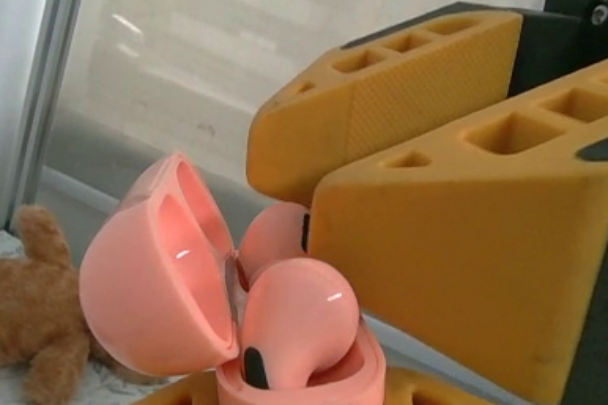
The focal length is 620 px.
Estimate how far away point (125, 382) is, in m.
0.64
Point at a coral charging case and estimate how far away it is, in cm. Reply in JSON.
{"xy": [156, 276], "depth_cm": 6.7}
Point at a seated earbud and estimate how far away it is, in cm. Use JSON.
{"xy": [303, 315], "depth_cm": 7.4}
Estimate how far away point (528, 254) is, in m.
0.07
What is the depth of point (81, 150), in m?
0.92
